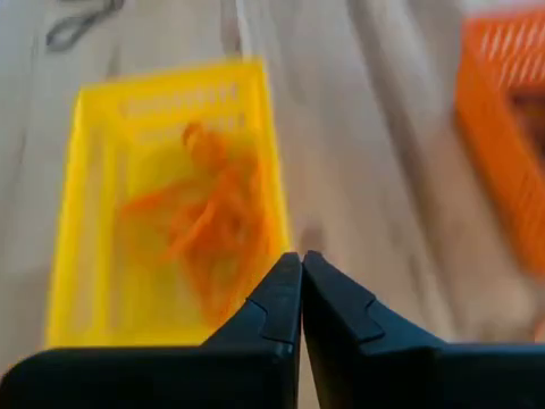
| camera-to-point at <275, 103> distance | 26.7 centimeters |
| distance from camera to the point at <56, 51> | 31.2 centimeters |
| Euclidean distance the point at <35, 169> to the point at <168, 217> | 11.8 centimeters |
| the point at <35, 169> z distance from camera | 26.6 centimeters |
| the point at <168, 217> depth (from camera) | 23.2 centimeters |
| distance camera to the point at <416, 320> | 20.0 centimeters |
